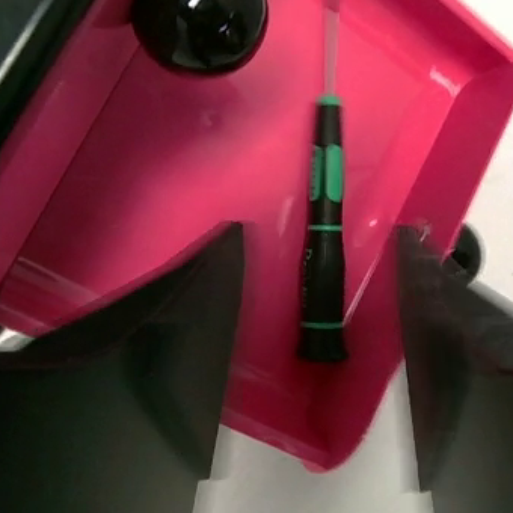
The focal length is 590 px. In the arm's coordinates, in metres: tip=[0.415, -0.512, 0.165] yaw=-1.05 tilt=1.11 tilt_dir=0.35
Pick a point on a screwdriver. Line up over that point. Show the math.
Screwdriver: at (323, 264)
Spot straight below the gripper: (262, 252)
Offset right in the picture ≈ 0.020 m
Offset up in the picture ≈ -0.005 m
Picture right, in the arm's axes = (cos(yaw), sin(yaw)) = (cos(-1.05), sin(-1.05)) = (0.498, -0.867)
Picture up, in the arm's axes = (-sin(yaw), cos(yaw)) = (0.867, 0.498)
Move = offset right × picture right + offset up × picture up = 0.020 × (0.498, -0.867) + (-0.005) × (0.867, 0.498) = (0.006, -0.020) m
Goal = tip + move = (0.415, -0.512) + (0.006, -0.020) = (0.421, -0.532) m
Length of the move = √(0.006² + (-0.020)²) = 0.021 m
Lined up before the move (within 0.02 m)? 0.021 ≥ 0.02, so no
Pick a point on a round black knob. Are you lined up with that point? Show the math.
Round black knob: at (198, 12)
Spot straight below the gripper: (262, 252)
Offset right in the picture ≈ -0.034 m
Offset up in the picture ≈ 0.045 m
Picture right, in the arm's axes = (cos(yaw), sin(yaw)) = (cos(-1.05), sin(-1.05)) = (0.498, -0.867)
Picture up, in the arm's axes = (-sin(yaw), cos(yaw)) = (0.867, 0.498)
Move = offset right × picture right + offset up × picture up = -0.034 × (0.498, -0.867) + 0.045 × (0.867, 0.498) = (0.022, 0.052) m
Goal = tip + move = (0.415, -0.512) + (0.022, 0.052) = (0.437, -0.460) m
Length of the move = √(0.022² + 0.052²) = 0.056 m
Lined up (within 0.02 m)? 0.056 ≥ 0.02, so no
